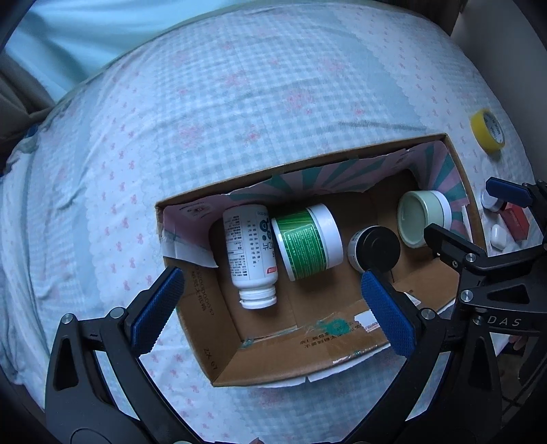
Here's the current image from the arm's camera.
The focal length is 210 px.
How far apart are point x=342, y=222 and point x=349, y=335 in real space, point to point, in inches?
About 5.0 in.
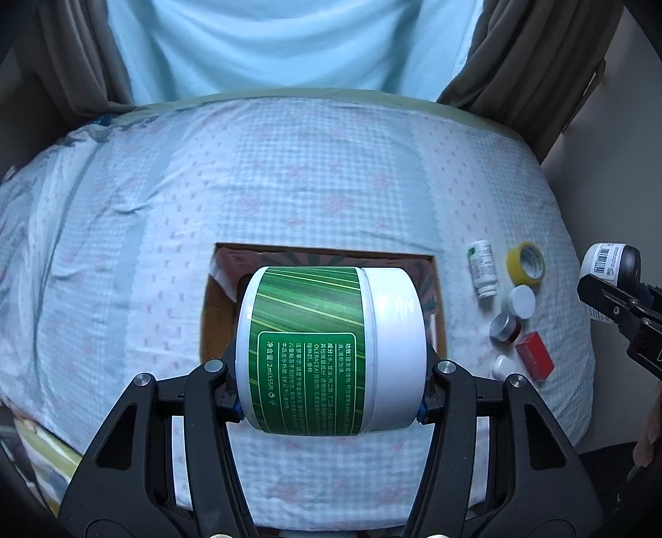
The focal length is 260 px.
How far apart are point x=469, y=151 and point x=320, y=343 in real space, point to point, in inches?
About 25.6 in.
